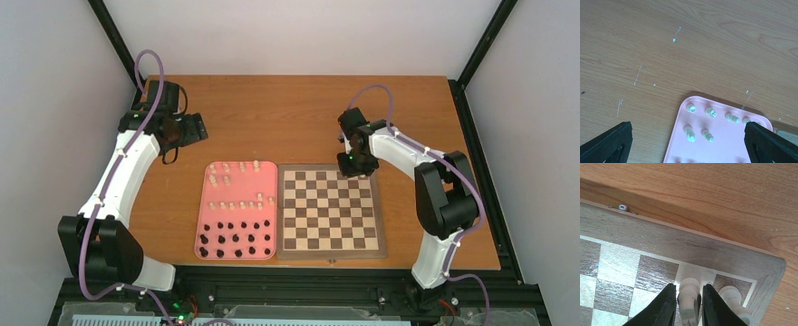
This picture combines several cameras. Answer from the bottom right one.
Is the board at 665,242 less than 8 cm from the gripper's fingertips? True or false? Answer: True
